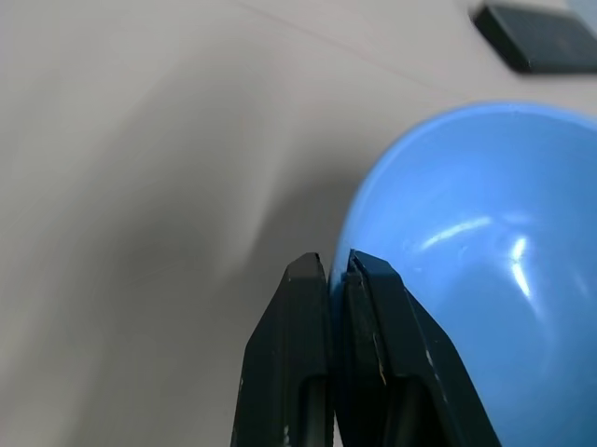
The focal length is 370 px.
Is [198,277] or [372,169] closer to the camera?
[372,169]

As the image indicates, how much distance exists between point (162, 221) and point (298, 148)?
0.08m

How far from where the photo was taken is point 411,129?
9.4 centimetres

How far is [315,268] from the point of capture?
7.9cm

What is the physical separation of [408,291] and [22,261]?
0.13 metres

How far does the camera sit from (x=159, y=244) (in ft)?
0.46

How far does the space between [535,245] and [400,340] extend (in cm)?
11.0

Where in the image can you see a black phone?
[536, 34]

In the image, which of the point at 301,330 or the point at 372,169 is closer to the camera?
the point at 301,330

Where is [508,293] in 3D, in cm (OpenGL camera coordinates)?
(8.2, -2.7, -13.8)

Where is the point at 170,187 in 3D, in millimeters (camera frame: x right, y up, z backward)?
(-52, 15, -154)

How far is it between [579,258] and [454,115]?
8.6cm

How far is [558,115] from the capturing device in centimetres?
11.3

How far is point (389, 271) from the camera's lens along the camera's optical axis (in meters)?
0.08

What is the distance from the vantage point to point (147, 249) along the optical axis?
0.14 metres

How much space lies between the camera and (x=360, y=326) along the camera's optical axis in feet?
0.22

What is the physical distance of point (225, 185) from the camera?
16.4cm

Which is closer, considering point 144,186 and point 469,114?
point 469,114
